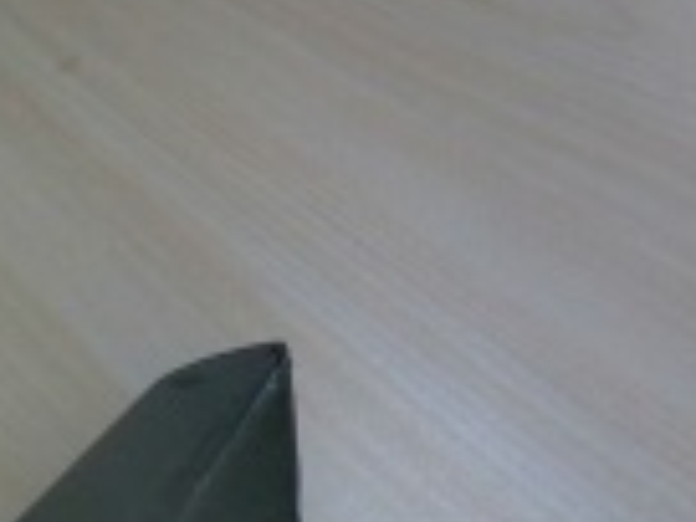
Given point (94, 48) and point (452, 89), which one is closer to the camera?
point (452, 89)

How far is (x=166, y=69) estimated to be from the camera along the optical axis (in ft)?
0.925

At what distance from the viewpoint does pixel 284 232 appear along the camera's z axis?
230 mm

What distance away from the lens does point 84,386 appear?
0.715 ft

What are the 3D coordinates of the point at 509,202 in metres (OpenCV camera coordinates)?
(0.032, -0.012, 0.216)

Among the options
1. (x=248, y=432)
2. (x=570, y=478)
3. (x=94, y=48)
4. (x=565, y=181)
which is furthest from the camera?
(x=94, y=48)

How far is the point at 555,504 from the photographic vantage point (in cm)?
16.9

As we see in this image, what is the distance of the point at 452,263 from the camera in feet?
0.689

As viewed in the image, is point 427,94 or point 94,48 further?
point 94,48

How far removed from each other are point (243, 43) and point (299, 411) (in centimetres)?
11.4

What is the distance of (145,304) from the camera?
0.749 ft

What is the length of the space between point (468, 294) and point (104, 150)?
102 mm

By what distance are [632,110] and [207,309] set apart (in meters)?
0.093

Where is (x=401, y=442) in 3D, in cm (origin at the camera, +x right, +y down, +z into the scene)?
(0.9, 3.0, 18.6)

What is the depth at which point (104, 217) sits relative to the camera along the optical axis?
250 millimetres

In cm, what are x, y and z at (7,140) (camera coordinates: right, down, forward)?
(-7.6, -2.7, 28.0)

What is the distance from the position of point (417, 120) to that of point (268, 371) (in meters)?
0.152

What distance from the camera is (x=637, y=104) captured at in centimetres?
22.4

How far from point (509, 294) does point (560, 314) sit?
1.1 cm

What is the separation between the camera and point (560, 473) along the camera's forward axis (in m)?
0.172

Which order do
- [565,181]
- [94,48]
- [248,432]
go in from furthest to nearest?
[94,48], [565,181], [248,432]

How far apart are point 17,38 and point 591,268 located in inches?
7.00

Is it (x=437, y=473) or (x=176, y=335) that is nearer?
(x=437, y=473)
